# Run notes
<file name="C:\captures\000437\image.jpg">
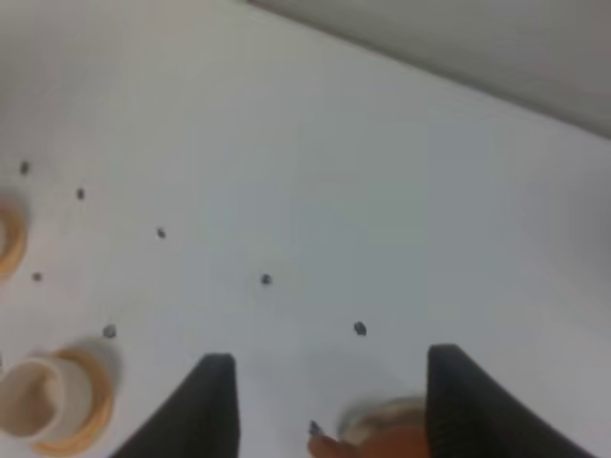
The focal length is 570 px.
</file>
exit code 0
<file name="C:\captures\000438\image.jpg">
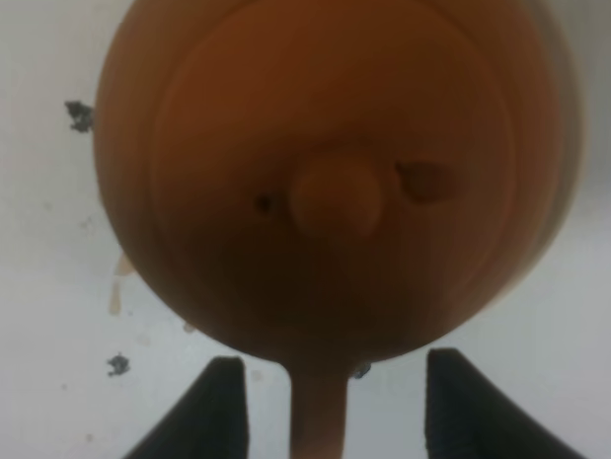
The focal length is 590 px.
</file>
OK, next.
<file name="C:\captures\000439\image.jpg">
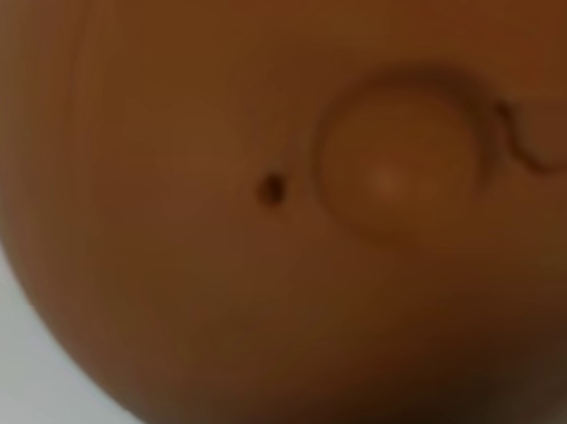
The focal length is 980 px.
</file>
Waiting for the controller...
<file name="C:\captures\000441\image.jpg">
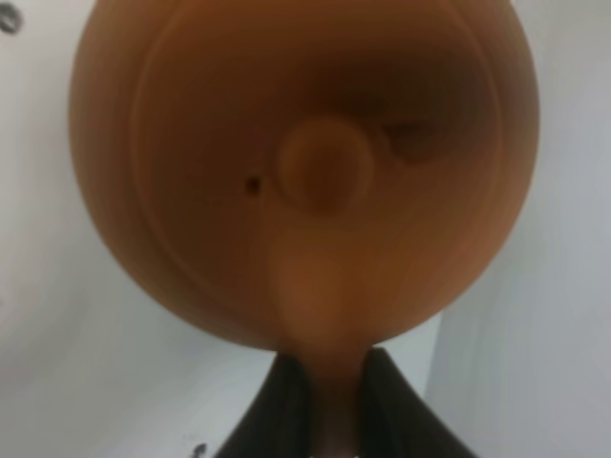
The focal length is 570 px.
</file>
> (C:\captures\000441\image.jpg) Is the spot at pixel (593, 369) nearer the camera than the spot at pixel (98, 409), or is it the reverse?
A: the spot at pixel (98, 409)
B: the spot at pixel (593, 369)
A
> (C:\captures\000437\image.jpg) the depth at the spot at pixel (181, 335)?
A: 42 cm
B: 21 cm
A
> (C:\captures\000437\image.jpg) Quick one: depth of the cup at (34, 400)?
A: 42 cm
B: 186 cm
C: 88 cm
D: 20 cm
A
